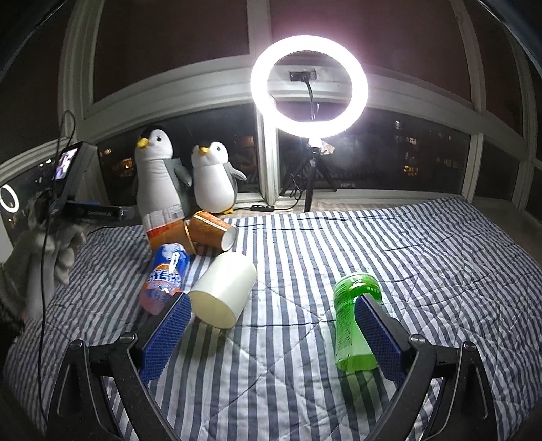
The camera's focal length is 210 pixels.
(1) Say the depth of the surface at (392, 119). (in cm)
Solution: Looks like 51.6 centimeters.
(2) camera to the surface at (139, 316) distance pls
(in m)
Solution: It's 0.267 meters away.
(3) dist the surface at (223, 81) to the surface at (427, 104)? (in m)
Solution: roughly 0.625 meters
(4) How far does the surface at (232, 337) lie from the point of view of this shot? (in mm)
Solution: I'd estimate 247 millimeters.
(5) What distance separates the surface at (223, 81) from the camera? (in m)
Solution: About 0.427 meters.
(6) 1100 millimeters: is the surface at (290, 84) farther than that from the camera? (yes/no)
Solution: no
